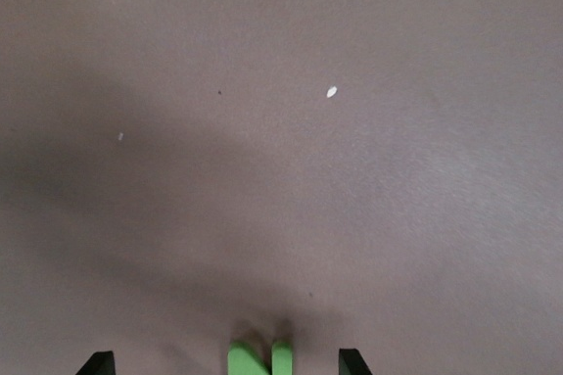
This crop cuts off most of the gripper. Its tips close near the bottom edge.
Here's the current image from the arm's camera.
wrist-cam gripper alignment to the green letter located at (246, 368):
8 millimeters right and 9 millimeters down
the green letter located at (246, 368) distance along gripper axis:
6 millimeters
